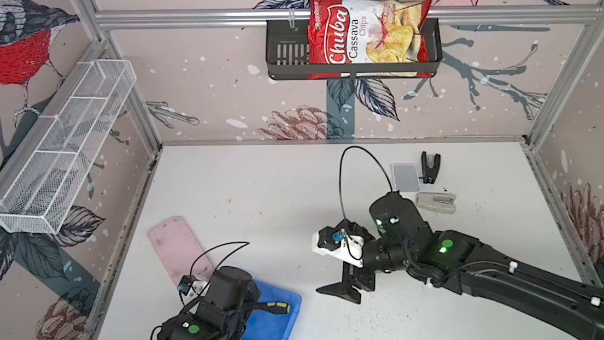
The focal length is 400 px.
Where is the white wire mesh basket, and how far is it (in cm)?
(66, 139), 80.9 cm
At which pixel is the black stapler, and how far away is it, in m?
(428, 174), 1.122 m
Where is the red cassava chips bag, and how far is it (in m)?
(343, 30), 0.892 m
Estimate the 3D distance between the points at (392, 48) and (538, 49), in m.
0.437
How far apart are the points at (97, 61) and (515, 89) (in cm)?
109.8
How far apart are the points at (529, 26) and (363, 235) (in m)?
0.714
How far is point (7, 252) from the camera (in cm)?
71.3
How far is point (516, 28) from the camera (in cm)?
100.2
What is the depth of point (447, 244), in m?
0.586
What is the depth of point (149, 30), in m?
0.999
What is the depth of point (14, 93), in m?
0.746
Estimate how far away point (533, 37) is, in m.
1.014
